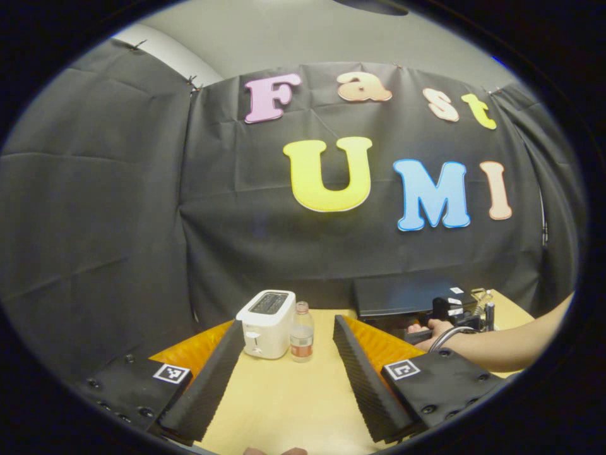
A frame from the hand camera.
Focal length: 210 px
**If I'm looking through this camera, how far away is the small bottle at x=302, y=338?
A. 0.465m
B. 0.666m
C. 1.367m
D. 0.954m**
A

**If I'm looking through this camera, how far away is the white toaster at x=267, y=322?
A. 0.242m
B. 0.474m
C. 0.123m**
B

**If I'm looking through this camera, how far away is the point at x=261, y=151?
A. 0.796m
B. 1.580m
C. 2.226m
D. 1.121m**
A

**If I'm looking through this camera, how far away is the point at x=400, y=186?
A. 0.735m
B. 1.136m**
A

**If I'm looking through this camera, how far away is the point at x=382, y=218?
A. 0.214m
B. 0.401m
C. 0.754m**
C

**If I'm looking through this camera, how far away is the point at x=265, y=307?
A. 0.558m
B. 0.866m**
A

